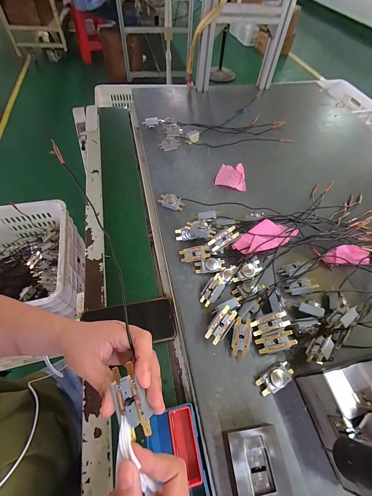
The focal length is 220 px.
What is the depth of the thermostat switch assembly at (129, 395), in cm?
20.0
